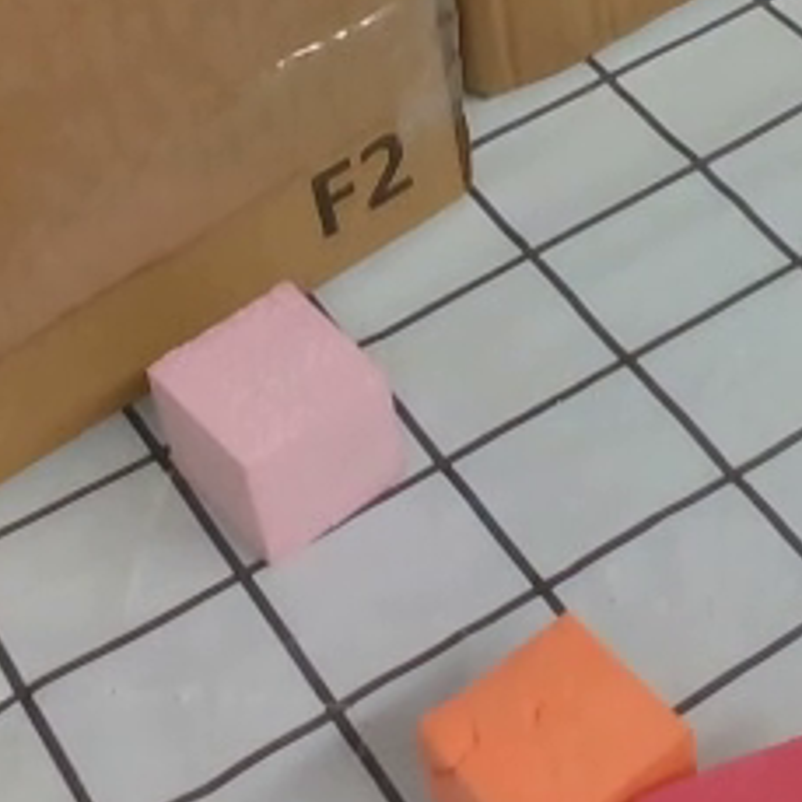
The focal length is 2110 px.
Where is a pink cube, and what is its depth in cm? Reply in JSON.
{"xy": [278, 418], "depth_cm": 42.9}
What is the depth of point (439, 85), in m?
0.48
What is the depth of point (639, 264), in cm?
49.3
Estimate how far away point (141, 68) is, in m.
0.41
